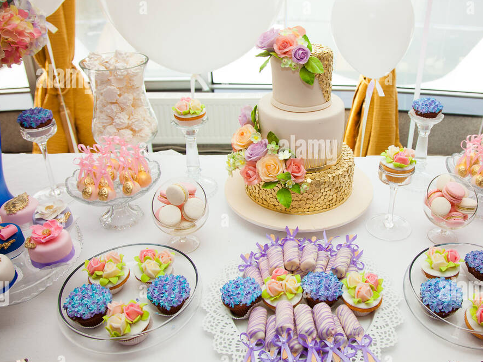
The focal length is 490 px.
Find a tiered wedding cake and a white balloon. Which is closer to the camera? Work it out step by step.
Tiered wedding cake: pixel (295, 132), depth: about 110.3 cm
White balloon: pixel (373, 24), depth: about 126.2 cm
Comparison: 110.3 < 126.2
Closer: tiered wedding cake
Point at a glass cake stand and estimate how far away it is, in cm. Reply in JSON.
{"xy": [127, 294], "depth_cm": 93.6}
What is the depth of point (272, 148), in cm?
110.8
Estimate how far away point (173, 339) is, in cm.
87.7
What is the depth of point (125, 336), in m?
0.84
